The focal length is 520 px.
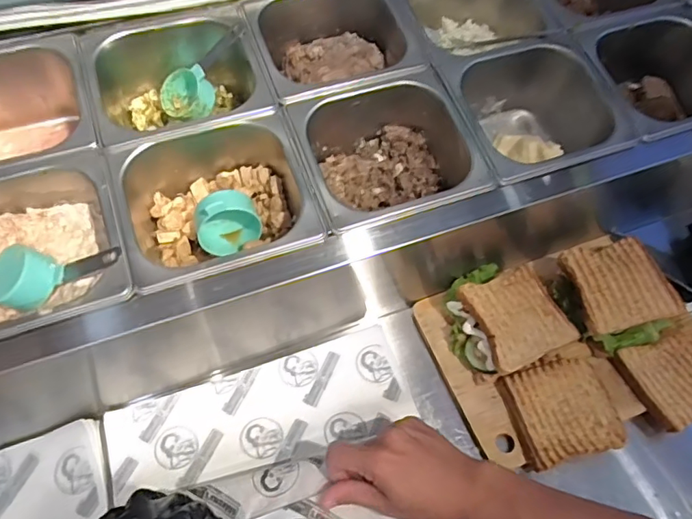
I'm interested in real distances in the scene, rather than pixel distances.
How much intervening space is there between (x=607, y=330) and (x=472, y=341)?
0.138 metres

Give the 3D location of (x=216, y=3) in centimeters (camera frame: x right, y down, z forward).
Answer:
(-14.9, -29.7, 60.6)

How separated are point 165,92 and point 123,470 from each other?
41.4 cm

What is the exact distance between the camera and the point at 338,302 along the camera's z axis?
614mm

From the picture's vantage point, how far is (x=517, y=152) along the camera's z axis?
0.564 meters

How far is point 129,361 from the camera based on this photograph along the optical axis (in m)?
0.564

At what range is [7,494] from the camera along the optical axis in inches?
19.59

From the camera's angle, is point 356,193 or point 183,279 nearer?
point 183,279

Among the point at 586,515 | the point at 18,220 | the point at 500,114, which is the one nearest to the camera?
the point at 586,515

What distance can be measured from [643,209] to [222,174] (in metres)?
0.587

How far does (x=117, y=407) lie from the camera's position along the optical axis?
53.7cm

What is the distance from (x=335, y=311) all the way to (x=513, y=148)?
27.1cm

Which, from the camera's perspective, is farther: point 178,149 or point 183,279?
point 178,149

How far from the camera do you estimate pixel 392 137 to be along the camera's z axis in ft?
1.975

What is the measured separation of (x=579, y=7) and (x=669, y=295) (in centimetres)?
44.4

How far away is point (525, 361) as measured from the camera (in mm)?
508

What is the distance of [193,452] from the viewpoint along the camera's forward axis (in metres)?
0.519

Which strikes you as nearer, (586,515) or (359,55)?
(586,515)

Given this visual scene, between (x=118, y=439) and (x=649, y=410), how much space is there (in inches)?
21.20

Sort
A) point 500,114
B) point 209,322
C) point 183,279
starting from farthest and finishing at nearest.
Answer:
1. point 500,114
2. point 209,322
3. point 183,279

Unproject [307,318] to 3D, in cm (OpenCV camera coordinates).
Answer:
(-4.3, 6.6, 59.1)

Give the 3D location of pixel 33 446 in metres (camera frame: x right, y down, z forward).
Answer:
(-0.307, 0.183, 0.516)

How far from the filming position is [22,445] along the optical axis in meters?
0.520
